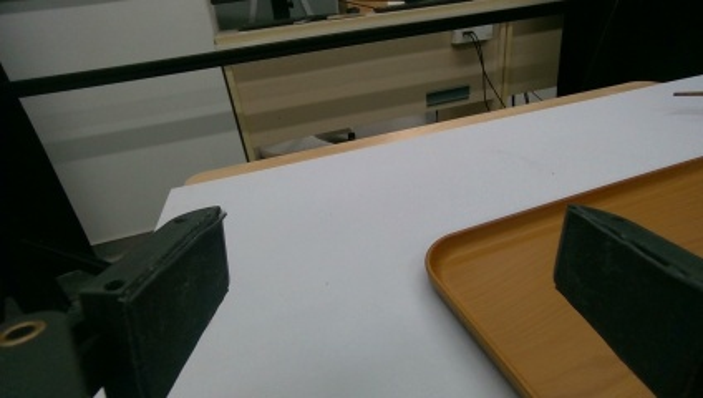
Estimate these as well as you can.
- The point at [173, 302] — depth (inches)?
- ~2.7 in
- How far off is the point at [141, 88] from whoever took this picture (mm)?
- ~1191 mm
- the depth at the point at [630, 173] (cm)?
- ~31.5 cm
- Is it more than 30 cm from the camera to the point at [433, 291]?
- no
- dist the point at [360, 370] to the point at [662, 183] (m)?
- ~0.286 m
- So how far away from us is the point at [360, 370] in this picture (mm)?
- ~176 mm
